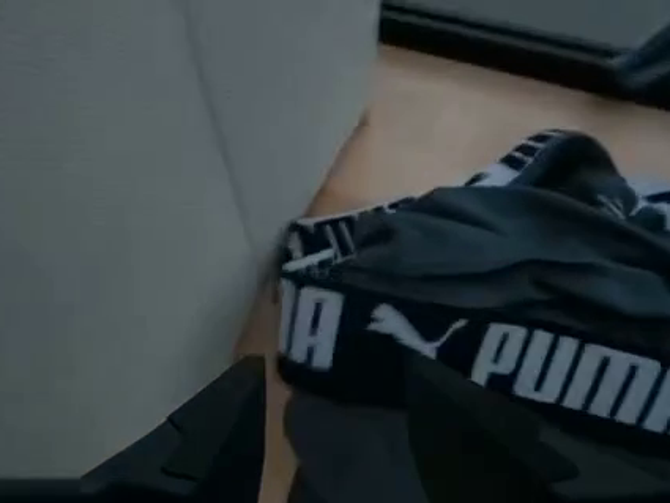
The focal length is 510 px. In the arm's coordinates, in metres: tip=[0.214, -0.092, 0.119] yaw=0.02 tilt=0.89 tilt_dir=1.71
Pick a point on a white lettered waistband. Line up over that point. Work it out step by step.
White lettered waistband: at (535, 341)
Spot straight below the gripper: (349, 453)
Offset right in the picture: about 0.065 m
Offset up in the picture: about 0.031 m
Picture right, in the arm's axes = (cos(yaw), sin(yaw)) = (cos(0.02), sin(0.02)) = (1.000, 0.020)
Picture up, in the arm's axes = (-sin(yaw), cos(yaw)) = (-0.020, 1.000)
Move = offset right * picture right + offset up * picture up = 0.065 * (1.000, 0.020) + 0.031 * (-0.020, 1.000) = (0.064, 0.032) m
Target = tip + move = (0.214, -0.092) + (0.064, 0.032) = (0.278, -0.060) m
Distance to move = sqrt(0.064^2 + 0.032^2) = 0.072 m
Lined up already (within 0.02 m)? 0.072 >= 0.02, so no
